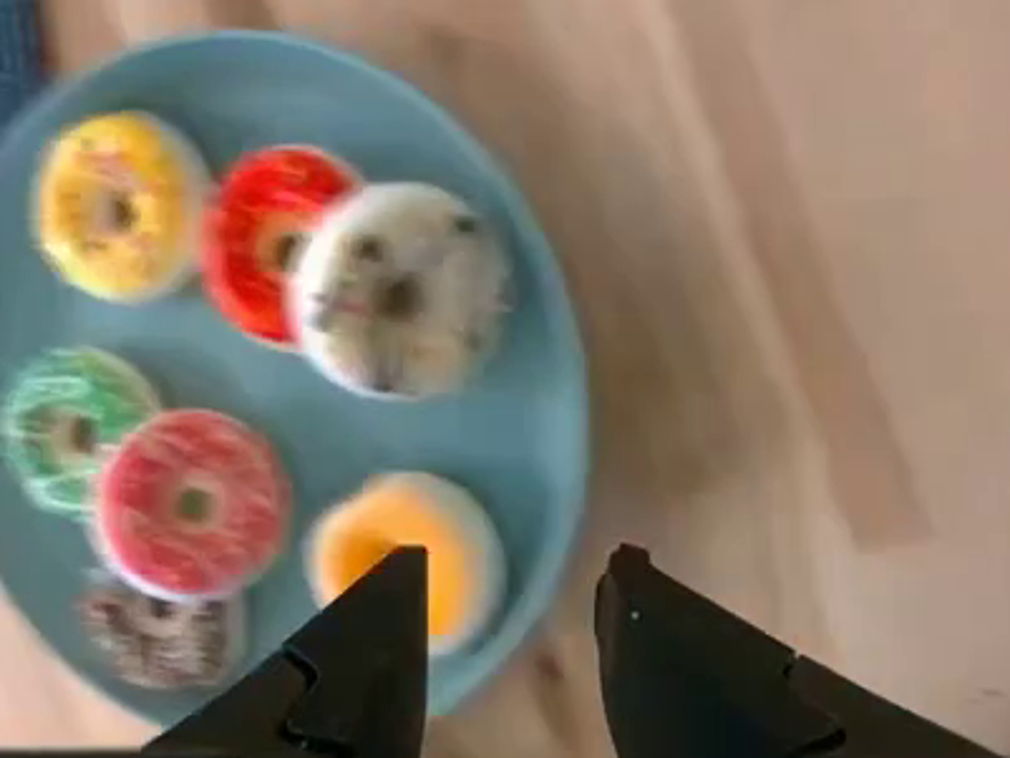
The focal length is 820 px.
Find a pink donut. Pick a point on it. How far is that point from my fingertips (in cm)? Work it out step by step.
Where the fingertips would meet: pixel (525, 593), depth ~ 11.0 cm
Pink donut: pixel (195, 492), depth ~ 20.9 cm
Forward = object depth - fingertip depth = 20.9 - 11.0 = 9.9 cm
Right of the fingertips ~ -7.5 cm
Down from the fingertips ~ -0.8 cm
Straight-line distance = sqrt(forward**2 + right**2 + down**2) = sqrt(9.9**2 + (-7.5)**2 + (-0.8)**2) = 12.4 cm
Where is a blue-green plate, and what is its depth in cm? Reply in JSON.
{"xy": [250, 89], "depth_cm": 20.2}
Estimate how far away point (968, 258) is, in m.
0.175
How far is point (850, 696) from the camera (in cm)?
6.7
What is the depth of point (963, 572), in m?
0.185
